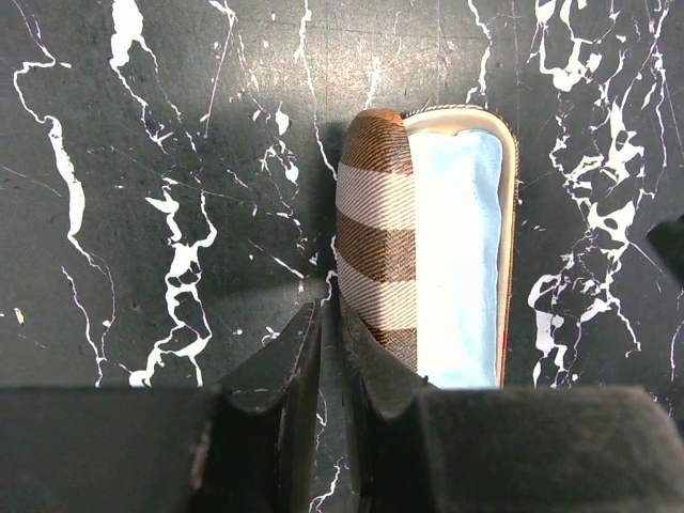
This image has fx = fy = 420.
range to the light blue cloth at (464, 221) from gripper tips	3.4 inches.
